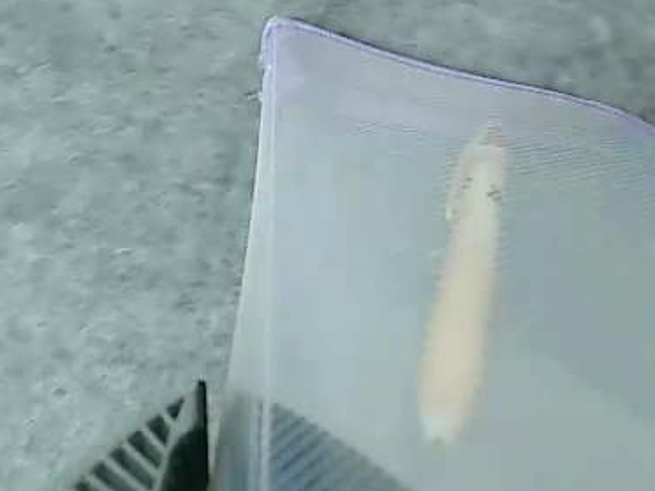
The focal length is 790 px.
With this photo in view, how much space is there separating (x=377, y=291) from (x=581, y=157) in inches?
2.43

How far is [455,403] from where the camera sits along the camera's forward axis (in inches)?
7.18

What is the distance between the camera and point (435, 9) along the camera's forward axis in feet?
0.885

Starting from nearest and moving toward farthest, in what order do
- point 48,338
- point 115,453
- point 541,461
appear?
point 115,453 → point 541,461 → point 48,338

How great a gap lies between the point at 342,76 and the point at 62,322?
0.394ft

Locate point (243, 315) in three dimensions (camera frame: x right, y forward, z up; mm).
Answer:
(-21, 198, -18)

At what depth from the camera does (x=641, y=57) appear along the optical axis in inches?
10.66

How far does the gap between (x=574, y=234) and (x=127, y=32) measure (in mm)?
159

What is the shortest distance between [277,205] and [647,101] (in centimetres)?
13.9

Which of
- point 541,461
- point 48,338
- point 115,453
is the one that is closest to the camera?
point 115,453

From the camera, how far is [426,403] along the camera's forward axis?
0.595 ft

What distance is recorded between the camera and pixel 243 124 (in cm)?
26.1

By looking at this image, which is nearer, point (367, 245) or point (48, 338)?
point (367, 245)

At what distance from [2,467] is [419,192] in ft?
0.528

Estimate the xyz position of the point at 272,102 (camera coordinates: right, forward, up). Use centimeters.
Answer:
(-1.7, 24.2, 4.3)

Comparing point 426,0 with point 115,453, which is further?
point 426,0

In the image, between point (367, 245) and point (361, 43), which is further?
point (361, 43)

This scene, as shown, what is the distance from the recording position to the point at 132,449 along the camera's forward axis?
0.093 meters

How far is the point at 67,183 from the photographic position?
259 millimetres

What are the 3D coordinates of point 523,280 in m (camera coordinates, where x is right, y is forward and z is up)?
(0.047, 0.194, -0.009)

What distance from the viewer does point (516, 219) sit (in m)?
0.198

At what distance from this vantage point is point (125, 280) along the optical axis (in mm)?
256
